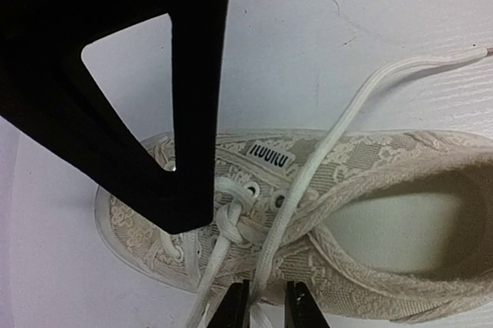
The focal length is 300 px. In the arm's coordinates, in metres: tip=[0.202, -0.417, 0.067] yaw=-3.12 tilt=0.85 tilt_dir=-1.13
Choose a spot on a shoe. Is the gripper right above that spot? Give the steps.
Shoe: at (410, 226)
Where the gripper would land: (271, 291)
Offset right in the image ≈ 0.048 m
Offset up in the image ≈ 0.021 m
Image right, in the arm's axes = (cos(yaw), sin(yaw)) = (cos(-3.12), sin(-3.12)) = (-1.000, -0.022)
Image up, in the arm's axes = (-sin(yaw), cos(yaw)) = (0.022, -1.000)
Move = offset right × image right + offset up × image up = 0.048 × (-1.000, -0.022) + 0.021 × (0.022, -1.000) = (-0.048, -0.022) m
Target = tip + move = (0.202, -0.417) + (-0.048, -0.022) = (0.154, -0.439) m
Length of the move = √((-0.048)² + (-0.022)²) = 0.053 m
Lined up (within 0.02 m)? 0.053 ≥ 0.02, so no
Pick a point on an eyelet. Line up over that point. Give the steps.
Eyelet: at (252, 186)
Where the gripper would land: (271, 291)
Offset right in the image ≈ -0.010 m
Offset up in the image ≈ 0.039 m
Image right, in the arm's axes = (cos(yaw), sin(yaw)) = (cos(-3.12), sin(-3.12)) = (-1.000, -0.022)
Image up, in the arm's axes = (-sin(yaw), cos(yaw)) = (0.022, -1.000)
Move = offset right × image right + offset up × image up = -0.010 × (-1.000, -0.022) + 0.039 × (0.022, -1.000) = (0.011, -0.039) m
Target = tip + move = (0.202, -0.417) + (0.011, -0.039) = (0.213, -0.456) m
Length of the move = √(0.011² + (-0.039)²) = 0.041 m
Lined up before the move (within 0.02 m)? 0.041 ≥ 0.02, so no
